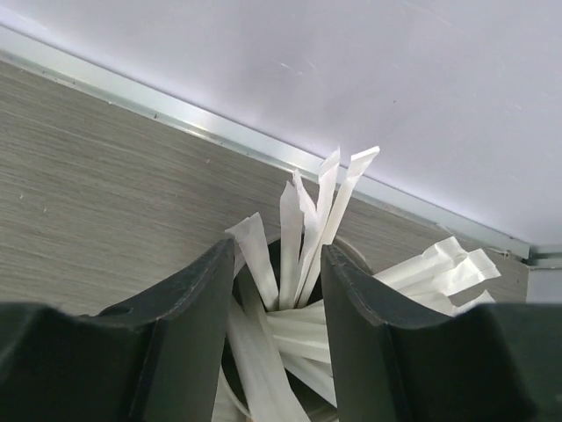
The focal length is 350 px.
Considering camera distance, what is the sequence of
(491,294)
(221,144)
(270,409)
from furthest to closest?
(491,294) > (221,144) > (270,409)

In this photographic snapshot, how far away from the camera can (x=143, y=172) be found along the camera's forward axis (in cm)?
31.9

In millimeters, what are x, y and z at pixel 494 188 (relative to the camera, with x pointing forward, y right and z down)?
(367, 229, -24)

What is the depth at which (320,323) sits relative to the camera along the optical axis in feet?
0.61

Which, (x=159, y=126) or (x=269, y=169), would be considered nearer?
(x=159, y=126)

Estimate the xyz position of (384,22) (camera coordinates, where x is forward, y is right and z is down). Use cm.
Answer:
(20.9, 6.2, -11.5)

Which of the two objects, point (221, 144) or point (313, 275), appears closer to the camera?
point (313, 275)

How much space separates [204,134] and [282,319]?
0.23 m

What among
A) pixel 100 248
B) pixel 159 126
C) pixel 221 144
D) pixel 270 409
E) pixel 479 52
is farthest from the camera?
pixel 221 144

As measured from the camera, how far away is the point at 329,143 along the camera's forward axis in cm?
37.2

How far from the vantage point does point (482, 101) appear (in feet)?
0.82

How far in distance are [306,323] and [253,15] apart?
0.20 meters

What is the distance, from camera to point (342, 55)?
9.66 inches

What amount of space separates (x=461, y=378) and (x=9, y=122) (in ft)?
1.21

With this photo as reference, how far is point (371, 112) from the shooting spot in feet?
0.98

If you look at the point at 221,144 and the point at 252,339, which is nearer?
the point at 252,339

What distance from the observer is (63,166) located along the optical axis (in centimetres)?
29.9

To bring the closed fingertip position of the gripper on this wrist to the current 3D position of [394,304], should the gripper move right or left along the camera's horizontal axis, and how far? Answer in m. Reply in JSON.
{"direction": "right", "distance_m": 0.029}

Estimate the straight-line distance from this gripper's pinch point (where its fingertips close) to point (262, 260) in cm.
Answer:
1.8

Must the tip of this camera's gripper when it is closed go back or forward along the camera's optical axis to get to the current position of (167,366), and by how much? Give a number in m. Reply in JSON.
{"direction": "back", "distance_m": 0.086}

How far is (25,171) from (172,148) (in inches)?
4.83

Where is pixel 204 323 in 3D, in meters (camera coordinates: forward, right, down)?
(0.091, -0.021, 0.030)

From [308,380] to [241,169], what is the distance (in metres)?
0.22

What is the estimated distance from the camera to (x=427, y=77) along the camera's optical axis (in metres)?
0.24

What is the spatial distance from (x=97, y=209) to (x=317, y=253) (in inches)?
8.69

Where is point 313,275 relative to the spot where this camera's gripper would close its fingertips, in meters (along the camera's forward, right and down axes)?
(0.034, 0.019, 0.017)

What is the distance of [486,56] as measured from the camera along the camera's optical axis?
212 millimetres
